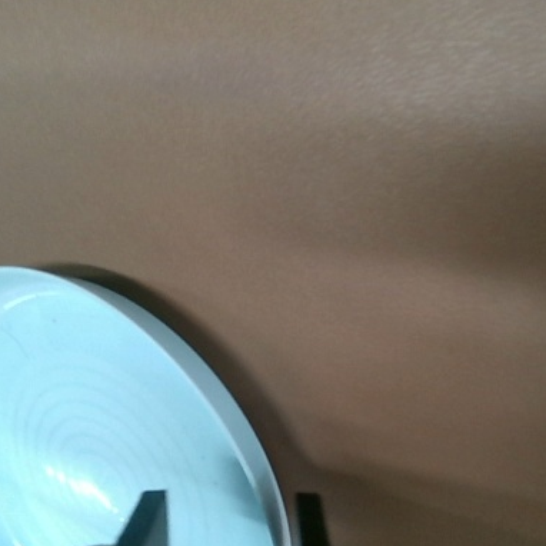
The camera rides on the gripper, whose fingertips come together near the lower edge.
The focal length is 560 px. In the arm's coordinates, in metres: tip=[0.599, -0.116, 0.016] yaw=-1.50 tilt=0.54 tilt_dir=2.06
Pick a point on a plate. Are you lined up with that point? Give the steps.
Plate: at (79, 438)
Where the gripper would land: (258, 498)
Error right in the image ~ -0.080 m
Error up in the image ~ 0.000 m
Image right, in the arm's axes = (cos(yaw), sin(yaw)) = (cos(-1.50), sin(-1.50)) = (0.071, -0.997)
Image up, in the arm's axes = (-sin(yaw), cos(yaw)) = (0.997, 0.071)
Move = error right * image right + error up * image up = -0.080 * (0.071, -0.997) + 0.000 * (0.997, 0.071) = (-0.006, 0.080) m
Target = tip + move = (0.599, -0.116) + (-0.006, 0.080) = (0.593, -0.036) m
Distance to move = sqrt((-0.006)**2 + 0.080**2) = 0.080 m
Lined up (within 0.02 m)? 0.080 >= 0.02, so no
